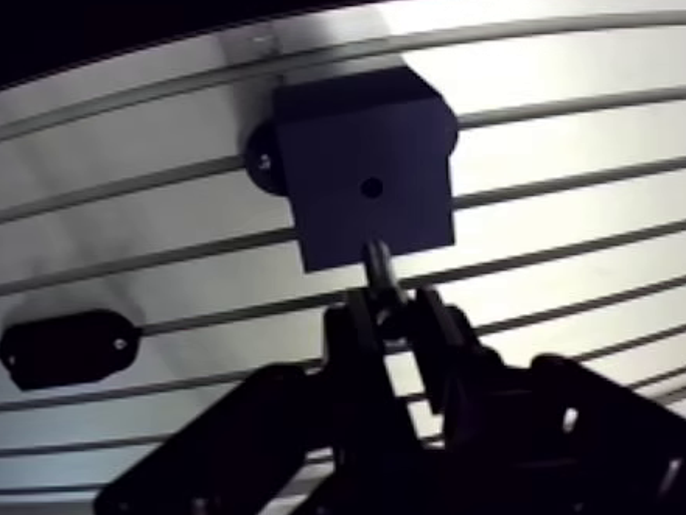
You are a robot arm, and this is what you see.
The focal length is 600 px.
Taking 700mm as the threshold, is pixel 199,42 beyond it from the camera? Reply YES or NO.
NO.
Is pixel 210,63 less than 200mm away from where the picture was taken? Reply YES or NO.
NO.
Please determine whether the dark blue block at 369,173 is closer to the camera than pixel 604,358. Reply YES or NO.
YES.
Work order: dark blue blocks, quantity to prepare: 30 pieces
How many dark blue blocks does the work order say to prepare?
The work order says to prepare 30 pieces.
What's the 3D distance the dark blue block at 369,173 to the slim metal bolt at 380,266?
74mm.
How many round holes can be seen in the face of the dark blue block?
There is one round hole in the face of the block.
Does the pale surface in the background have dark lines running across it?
Yes, it does.
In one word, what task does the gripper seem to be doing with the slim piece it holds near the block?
Insertion
